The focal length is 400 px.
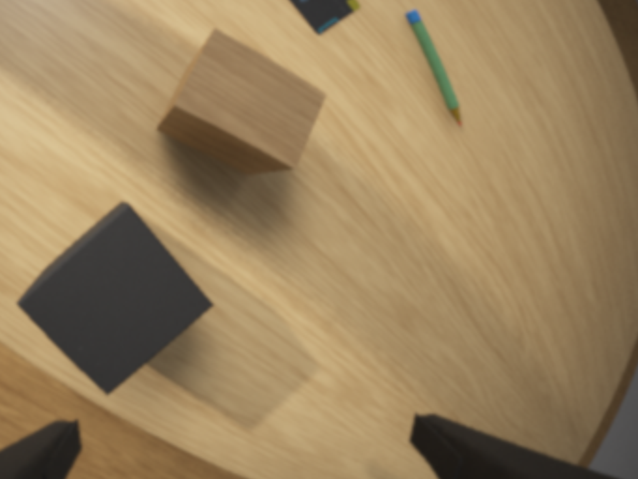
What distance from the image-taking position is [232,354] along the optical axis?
253 mm

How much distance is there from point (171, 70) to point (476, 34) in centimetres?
29.9

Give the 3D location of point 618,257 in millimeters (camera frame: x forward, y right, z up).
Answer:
(604, 558, -22)

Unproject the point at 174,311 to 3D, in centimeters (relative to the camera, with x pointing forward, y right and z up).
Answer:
(15.2, -5.7, -2.9)

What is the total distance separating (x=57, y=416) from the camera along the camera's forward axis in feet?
2.465

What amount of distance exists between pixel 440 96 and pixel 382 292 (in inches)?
6.78

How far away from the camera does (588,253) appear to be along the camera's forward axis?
51.7 cm

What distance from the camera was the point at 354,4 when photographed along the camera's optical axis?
27.4 cm

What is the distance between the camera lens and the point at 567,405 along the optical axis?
1.868 ft

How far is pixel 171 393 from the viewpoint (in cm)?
23.4

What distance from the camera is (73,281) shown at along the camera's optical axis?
0.428ft

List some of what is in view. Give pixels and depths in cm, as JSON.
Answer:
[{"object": "block", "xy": [242, 107], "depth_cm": 17.2}, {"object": "marker", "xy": [435, 62], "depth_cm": 30.6}]

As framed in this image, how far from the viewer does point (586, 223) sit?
50.3 centimetres
